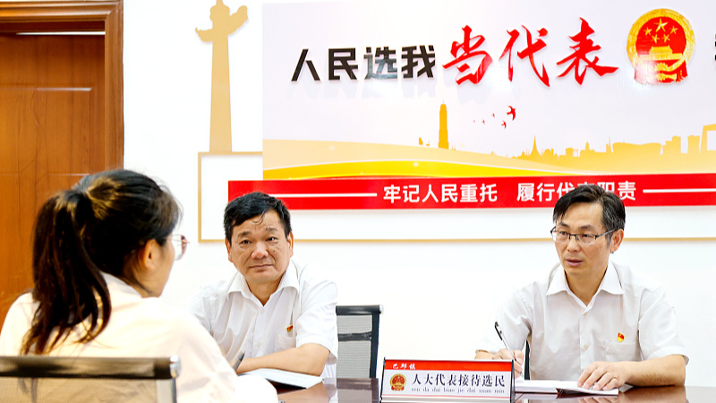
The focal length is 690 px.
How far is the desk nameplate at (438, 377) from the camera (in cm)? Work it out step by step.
Edges: (381, 380), (513, 383)
Physical size ≈ 34.4 cm
Size in the image = √((513 − 381)² + (383 − 380)²) = 132 px
Distance = focal length × physical size / size in the image = 690 × 34.4 / 132 = 179.8 cm
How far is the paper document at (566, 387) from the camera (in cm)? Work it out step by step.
Edges: (513, 385), (618, 389)
Physical size ≈ 28.9 cm
Size in the image = √((618 − 513)² + (389 − 385)²) = 105 px
Distance = focal length × physical size / size in the image = 690 × 28.9 / 105 = 189.9 cm
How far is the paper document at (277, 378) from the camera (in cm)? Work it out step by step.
Edges: (246, 372), (317, 384)
Physical size ≈ 22.0 cm
Size in the image = √((317 − 246)² + (384 − 372)²) = 72 px
Distance = focal length × physical size / size in the image = 690 × 22.0 / 72 = 210.8 cm
